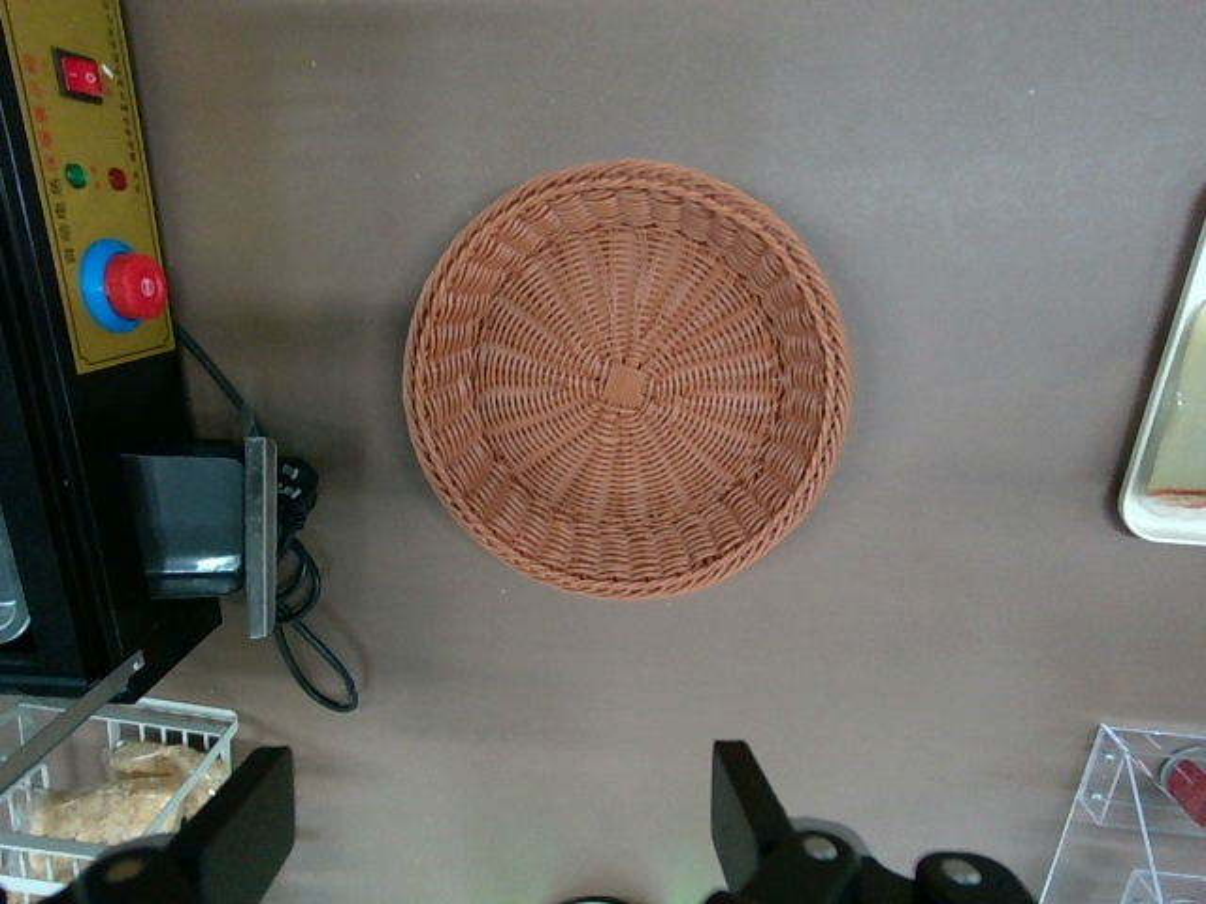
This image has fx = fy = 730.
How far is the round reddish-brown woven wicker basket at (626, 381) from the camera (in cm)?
47.8
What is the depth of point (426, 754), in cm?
65.4
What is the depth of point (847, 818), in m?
0.645
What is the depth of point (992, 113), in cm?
46.5
